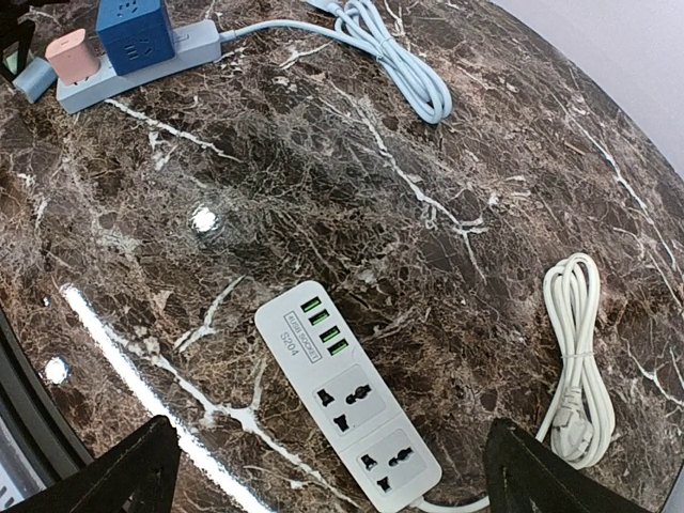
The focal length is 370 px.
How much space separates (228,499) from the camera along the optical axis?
206mm

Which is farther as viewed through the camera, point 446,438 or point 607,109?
point 607,109

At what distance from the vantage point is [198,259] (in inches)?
10.14

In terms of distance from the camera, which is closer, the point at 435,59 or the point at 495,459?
the point at 495,459

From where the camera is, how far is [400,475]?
19.7 centimetres

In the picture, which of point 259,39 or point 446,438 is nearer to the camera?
point 446,438

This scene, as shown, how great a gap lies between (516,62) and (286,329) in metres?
0.414

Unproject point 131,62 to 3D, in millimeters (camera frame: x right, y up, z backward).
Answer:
(-180, 175, -265)

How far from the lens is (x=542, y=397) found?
0.250 m

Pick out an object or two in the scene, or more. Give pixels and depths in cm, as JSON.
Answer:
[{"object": "white power strip", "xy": [347, 401], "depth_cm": 20.9}]

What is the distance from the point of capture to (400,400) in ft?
0.791

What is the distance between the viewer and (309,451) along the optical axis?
8.81 inches

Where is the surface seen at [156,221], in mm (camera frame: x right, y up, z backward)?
(-137, 28, -263)

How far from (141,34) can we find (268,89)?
0.129 m

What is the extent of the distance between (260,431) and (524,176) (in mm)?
316

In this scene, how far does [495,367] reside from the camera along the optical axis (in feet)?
0.835

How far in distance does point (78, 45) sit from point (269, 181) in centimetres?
22.3

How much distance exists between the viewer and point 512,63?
370 millimetres
